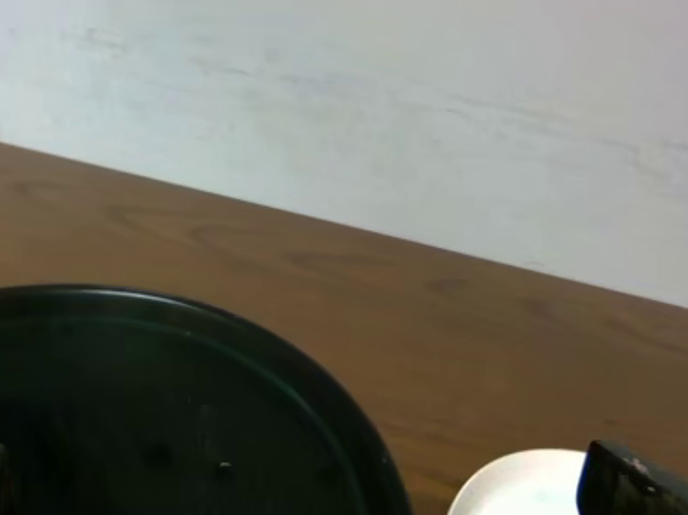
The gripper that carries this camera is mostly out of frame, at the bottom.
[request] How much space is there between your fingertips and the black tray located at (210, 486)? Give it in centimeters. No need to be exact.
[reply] 23
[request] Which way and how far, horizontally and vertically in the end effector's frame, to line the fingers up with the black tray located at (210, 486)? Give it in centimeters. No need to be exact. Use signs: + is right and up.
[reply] [-4, -16]
